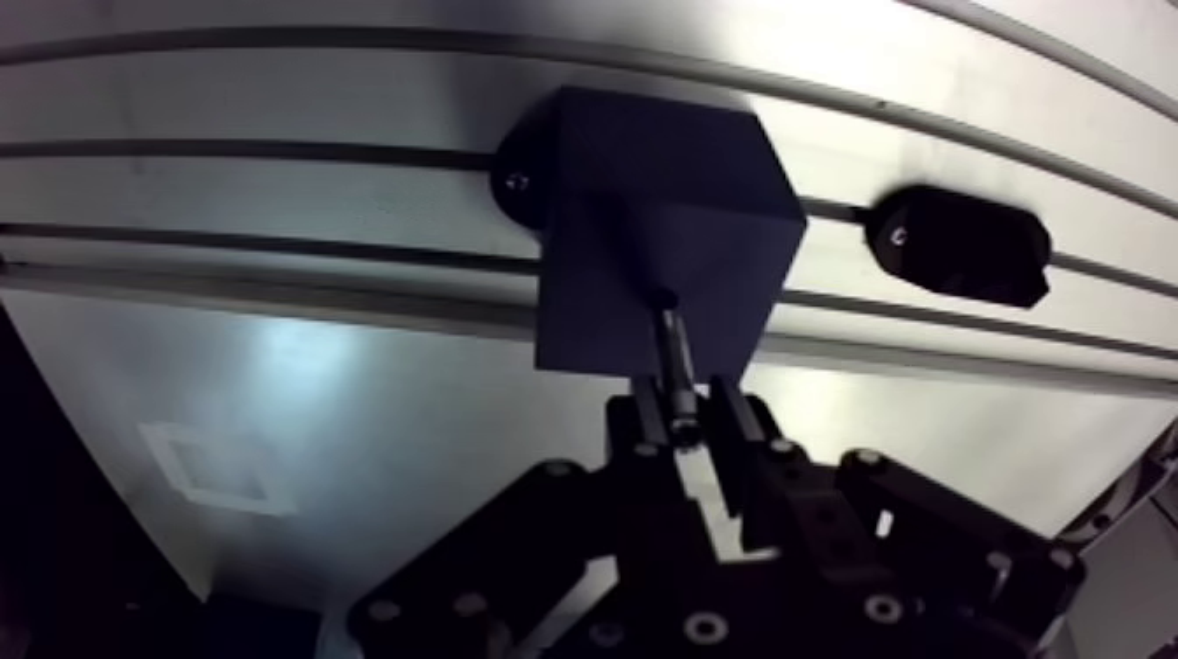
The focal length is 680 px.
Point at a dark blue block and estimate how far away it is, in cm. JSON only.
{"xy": [658, 212], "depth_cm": 18.8}
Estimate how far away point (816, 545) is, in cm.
9.8
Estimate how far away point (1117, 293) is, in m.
0.29
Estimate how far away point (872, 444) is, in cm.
36.3
